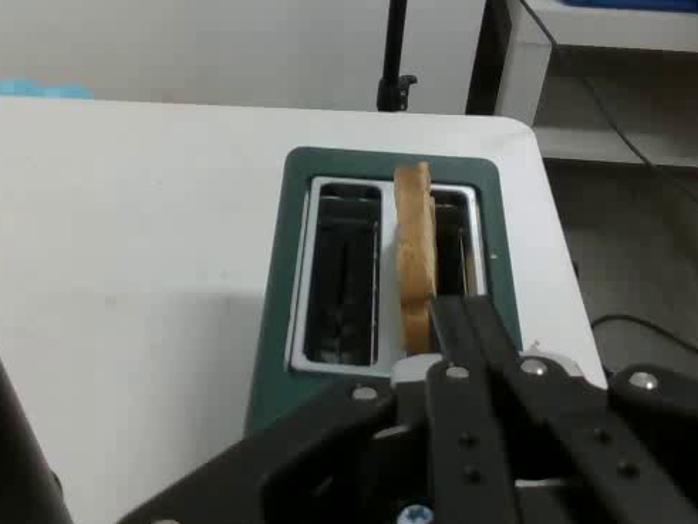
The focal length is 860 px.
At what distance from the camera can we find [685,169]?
159.0 centimetres

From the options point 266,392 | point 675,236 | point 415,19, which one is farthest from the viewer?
point 675,236

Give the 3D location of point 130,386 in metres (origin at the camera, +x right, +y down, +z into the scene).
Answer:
(-0.147, 0.084, 0.578)

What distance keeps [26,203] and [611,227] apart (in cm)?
103.9

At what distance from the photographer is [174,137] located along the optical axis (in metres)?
0.783

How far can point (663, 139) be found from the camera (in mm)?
1352

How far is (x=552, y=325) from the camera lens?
0.618m

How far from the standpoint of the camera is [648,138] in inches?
53.27

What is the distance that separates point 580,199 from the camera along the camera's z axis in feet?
4.979

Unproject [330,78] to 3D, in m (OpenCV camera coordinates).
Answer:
(-0.027, -0.271, 1.265)

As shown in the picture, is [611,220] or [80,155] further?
[611,220]

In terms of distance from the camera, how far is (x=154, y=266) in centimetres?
66.1

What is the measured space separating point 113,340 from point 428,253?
30.7cm

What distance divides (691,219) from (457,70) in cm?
52.6

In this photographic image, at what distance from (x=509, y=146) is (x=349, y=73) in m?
0.514

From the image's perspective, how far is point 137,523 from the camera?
112 millimetres

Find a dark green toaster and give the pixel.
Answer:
(393, 276)
